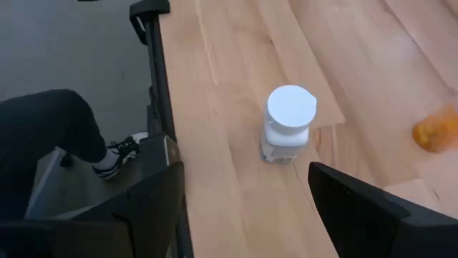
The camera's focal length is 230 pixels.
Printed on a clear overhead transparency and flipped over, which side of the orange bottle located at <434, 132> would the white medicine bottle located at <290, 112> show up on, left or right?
Right.
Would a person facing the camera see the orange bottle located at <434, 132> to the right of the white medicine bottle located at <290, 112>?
No.
